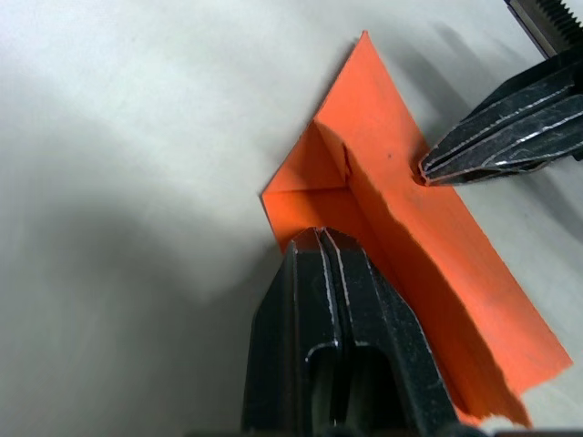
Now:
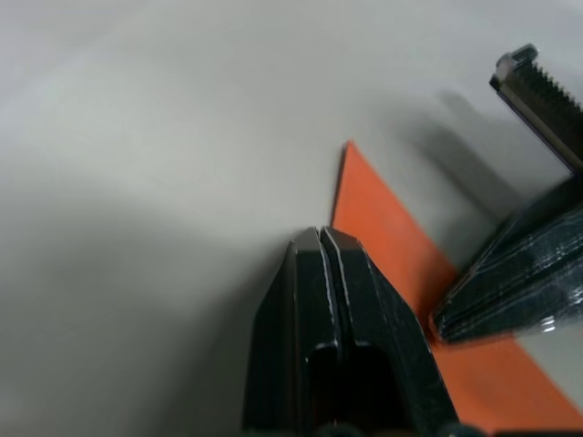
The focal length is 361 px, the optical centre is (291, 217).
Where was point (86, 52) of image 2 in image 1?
out of view
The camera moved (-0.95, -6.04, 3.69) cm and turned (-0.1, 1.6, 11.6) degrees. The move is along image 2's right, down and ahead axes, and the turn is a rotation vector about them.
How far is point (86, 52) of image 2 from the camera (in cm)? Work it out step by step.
Same point in image 1: out of view, so can't triangulate
Estimated depth ≈ 11.5 cm
